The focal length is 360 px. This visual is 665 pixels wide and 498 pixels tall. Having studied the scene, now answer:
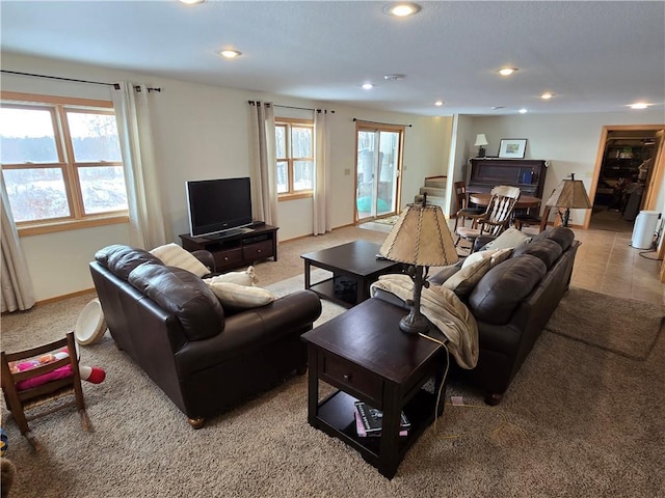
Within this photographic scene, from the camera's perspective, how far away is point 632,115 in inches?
246

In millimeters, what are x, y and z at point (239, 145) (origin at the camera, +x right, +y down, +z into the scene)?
(-1236, -1374, 4738)

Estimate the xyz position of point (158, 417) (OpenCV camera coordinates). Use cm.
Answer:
(-97, 95, 200)

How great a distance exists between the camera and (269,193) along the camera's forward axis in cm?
509

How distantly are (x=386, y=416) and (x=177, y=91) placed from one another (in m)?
3.99

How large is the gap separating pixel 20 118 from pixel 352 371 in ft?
11.8

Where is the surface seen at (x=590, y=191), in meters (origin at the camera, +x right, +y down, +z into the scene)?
(4.92, -1.10, 6.79)

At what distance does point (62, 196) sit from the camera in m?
3.44

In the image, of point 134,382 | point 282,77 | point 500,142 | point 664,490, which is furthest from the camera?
point 500,142

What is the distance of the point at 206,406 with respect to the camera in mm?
1880

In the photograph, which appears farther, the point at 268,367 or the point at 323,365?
the point at 268,367

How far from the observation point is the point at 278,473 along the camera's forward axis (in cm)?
166

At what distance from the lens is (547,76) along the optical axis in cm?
335

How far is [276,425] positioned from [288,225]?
4.04 metres

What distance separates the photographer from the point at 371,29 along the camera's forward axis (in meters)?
2.14

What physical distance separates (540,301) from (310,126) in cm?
454

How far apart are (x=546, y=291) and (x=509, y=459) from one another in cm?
97

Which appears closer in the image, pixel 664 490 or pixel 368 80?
pixel 664 490

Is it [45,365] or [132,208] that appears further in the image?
[132,208]

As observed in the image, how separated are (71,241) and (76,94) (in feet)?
4.52

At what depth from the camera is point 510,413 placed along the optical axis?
6.66ft

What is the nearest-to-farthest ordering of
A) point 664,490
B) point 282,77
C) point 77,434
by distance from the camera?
1. point 664,490
2. point 77,434
3. point 282,77

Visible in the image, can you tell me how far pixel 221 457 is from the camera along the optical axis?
5.71ft
